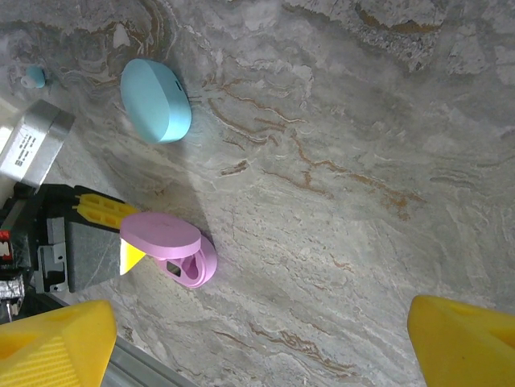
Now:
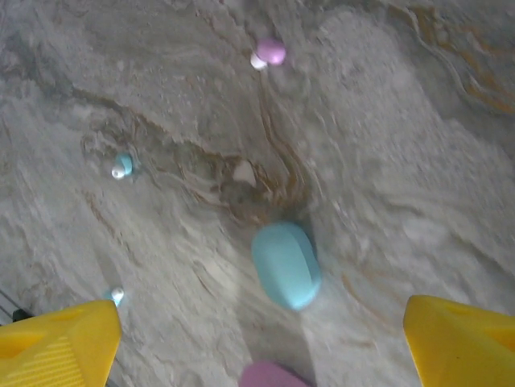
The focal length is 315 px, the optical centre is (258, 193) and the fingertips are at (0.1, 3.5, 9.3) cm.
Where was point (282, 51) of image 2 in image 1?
out of view
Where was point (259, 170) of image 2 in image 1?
[130, 27]
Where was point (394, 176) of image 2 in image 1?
out of view
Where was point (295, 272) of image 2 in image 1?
[152, 99]
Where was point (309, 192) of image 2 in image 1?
[168, 27]
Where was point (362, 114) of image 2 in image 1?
out of view
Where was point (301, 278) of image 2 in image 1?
[158, 104]
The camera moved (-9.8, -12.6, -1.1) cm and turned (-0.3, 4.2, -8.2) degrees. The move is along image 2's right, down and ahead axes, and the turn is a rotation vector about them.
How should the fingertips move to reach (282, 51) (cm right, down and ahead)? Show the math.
In image 1: out of view, so can't triangulate
Estimated depth: about 21.6 cm
Right of the camera = (x - centre x) * depth / focal length = (282 - 258) * 21.6 / 315 = 1.6 cm
Down from the camera = (y - centre y) * depth / focal length = (51 - 193) * 21.6 / 315 = -9.7 cm
Offset = (right, down, depth) - fingertips = (1.6, -9.7, 21.6) - (0.1, 3.5, 9.3) = (1.5, -13.2, 12.3) cm
Between the fingers? no
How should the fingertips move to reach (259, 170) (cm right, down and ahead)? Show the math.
In image 1: (130, 27)
Lens distortion: small
Corrected for the turn = (130, 27) rotated by (0.3, -4.2, 8.2) degrees = (128, 1)
Parallax in y = 1 - 170 = -169 px
Pixels from centre = 1 - 193 = -192 px
Depth = (focal length * move down - pixels from centre * move ahead) / parallax = (315 * (-12.6) - (-192) * (-1.1)) / (-169) = (-3969 - 211.2) / (-169) = -4180.2 / (-169) = 24.7 cm
Right of the camera = (x - centre x) * depth / focal length = (259 - 258) * 24.7 / 315 = 0.1 cm
Down from the camera = (y - centre y) * depth / focal length = (170 - 193) * 24.7 / 315 = -1.8 cm
Offset = (right, down, depth) - fingertips = (0.1, -1.8, 24.7) - (0.1, 3.5, 9.3) = (0.0, -5.3, 15.4) cm
Between the fingers? no
